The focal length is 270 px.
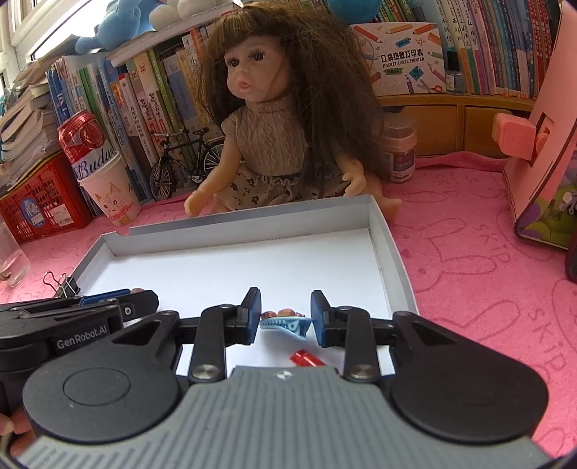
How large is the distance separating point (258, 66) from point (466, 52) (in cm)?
28.3

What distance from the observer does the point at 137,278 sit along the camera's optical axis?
242 millimetres

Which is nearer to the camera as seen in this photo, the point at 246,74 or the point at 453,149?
the point at 246,74

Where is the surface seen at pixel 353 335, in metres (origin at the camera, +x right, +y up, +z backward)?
(0.020, -0.032, -0.075)

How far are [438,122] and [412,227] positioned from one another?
17.2 centimetres

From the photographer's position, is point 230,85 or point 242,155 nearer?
point 230,85

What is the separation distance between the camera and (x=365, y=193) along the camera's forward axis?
226 mm

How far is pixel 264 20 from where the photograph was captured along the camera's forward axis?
0.173 metres

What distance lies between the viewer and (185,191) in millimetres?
379

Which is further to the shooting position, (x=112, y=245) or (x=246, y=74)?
(x=112, y=245)

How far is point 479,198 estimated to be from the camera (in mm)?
237

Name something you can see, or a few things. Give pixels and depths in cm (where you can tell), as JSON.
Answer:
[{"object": "pink stand", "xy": [541, 144]}, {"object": "light blue hair clip", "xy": [286, 323], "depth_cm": 13.1}]

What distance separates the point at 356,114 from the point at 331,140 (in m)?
0.034

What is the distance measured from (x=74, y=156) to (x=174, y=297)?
261 mm

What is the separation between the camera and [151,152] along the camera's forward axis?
38.0 cm

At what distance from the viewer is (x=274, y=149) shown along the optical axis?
26.4cm

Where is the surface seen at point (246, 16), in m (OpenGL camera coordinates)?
(-0.034, 0.182, -0.173)

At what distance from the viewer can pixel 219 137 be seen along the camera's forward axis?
351 millimetres
